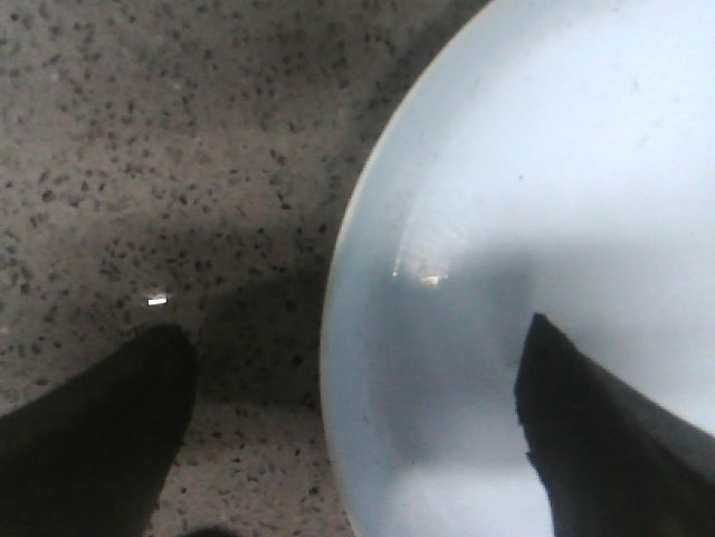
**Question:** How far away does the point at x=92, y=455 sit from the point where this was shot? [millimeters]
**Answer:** Roughly 82 millimeters.

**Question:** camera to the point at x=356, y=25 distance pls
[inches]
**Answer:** It's 4.9 inches away.

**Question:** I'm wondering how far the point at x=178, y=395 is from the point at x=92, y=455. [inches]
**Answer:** Estimated: 1.0 inches.

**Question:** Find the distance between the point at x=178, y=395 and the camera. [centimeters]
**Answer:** 10.6 centimeters.

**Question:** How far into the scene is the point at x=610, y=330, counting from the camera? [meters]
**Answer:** Approximately 0.133 meters.

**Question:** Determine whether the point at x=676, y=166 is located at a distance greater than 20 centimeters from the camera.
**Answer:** no

